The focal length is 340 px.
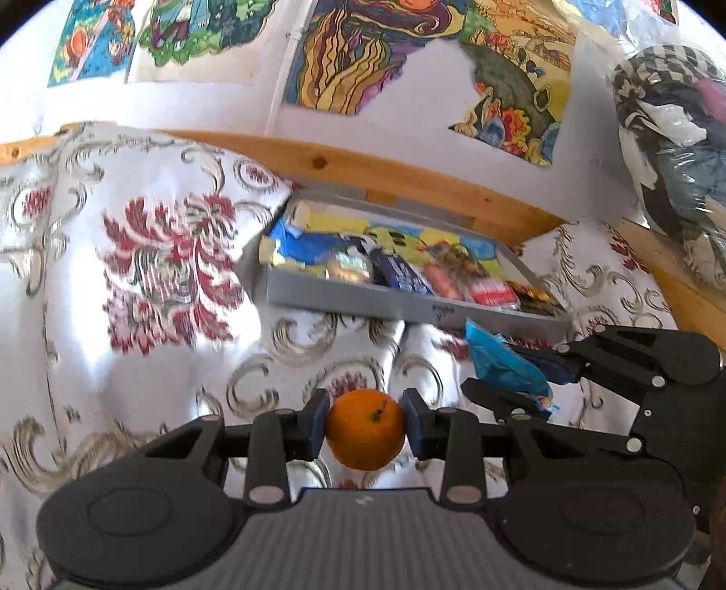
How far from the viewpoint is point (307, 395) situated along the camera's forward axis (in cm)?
25.5

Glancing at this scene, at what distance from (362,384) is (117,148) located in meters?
0.362

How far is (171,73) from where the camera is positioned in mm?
399

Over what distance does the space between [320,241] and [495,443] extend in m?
0.375

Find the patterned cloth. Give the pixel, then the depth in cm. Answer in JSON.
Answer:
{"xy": [159, 254], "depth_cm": 25.7}

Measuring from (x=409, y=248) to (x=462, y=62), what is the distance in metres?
0.378

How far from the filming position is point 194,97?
43.2 cm

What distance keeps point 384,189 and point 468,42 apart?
1.128 ft

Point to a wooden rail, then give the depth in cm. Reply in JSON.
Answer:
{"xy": [409, 177], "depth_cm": 49.9}

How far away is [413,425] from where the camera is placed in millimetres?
116

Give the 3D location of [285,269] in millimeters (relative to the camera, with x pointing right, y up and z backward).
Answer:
(-71, 39, -287)

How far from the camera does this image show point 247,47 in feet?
1.335

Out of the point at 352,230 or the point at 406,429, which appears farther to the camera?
the point at 352,230

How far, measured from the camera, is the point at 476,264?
1.212 feet

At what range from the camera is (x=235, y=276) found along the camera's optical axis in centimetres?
29.5

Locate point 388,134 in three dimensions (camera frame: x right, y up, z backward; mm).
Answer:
(38, 313, -523)

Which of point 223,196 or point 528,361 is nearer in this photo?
point 528,361

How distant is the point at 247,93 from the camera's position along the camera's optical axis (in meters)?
0.450

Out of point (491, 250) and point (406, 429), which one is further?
point (491, 250)
